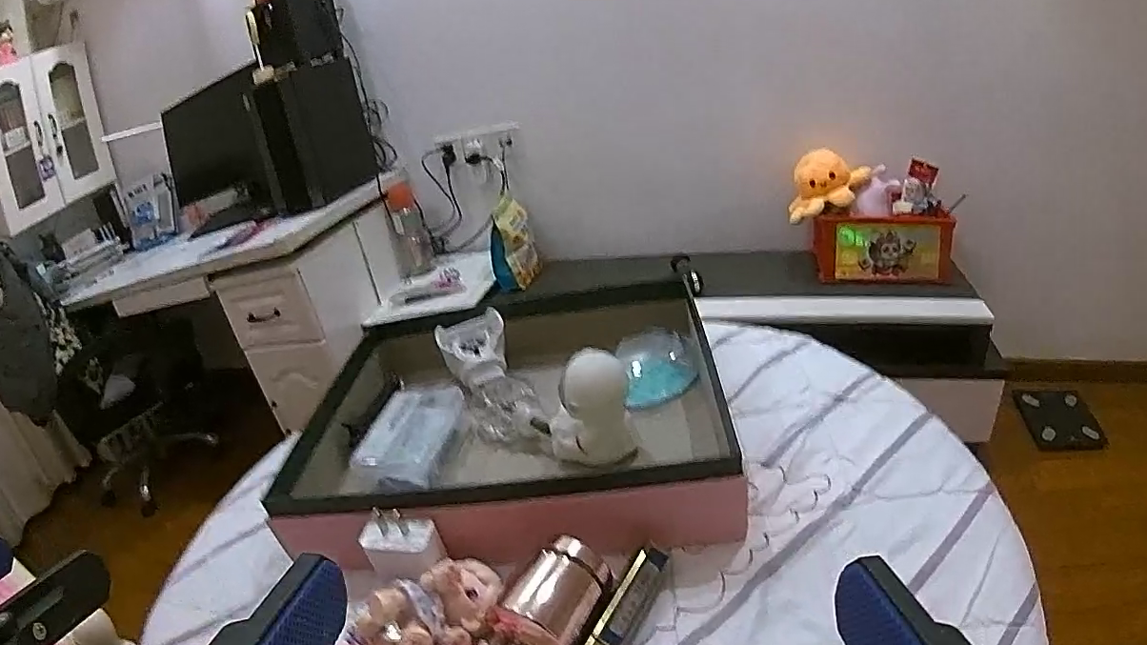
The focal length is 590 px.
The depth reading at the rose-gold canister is 25 cm.
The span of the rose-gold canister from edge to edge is 4 cm.
